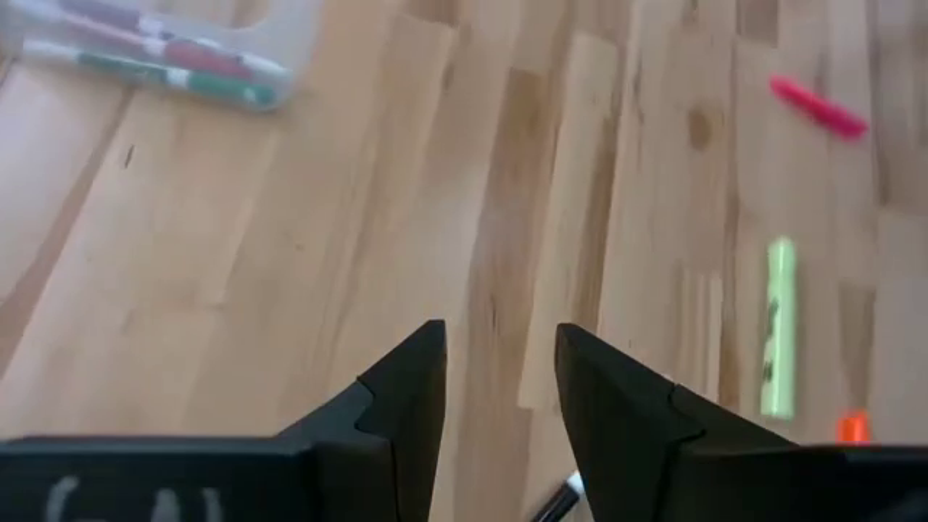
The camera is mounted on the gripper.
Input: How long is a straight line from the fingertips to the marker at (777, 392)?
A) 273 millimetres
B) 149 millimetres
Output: A) 273 millimetres
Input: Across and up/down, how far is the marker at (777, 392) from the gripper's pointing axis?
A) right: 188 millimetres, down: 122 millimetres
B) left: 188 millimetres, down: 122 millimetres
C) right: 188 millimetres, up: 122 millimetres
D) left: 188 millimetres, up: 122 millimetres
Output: A) right: 188 millimetres, down: 122 millimetres
